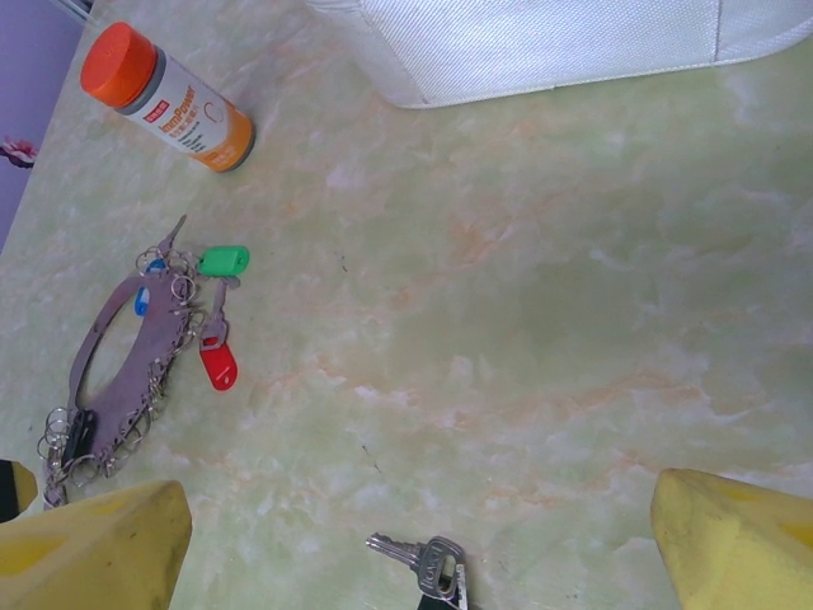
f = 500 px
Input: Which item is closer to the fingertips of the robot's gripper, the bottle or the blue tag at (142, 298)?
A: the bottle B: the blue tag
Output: A
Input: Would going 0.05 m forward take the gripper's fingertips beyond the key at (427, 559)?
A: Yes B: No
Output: B
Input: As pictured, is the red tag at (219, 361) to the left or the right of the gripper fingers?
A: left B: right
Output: A
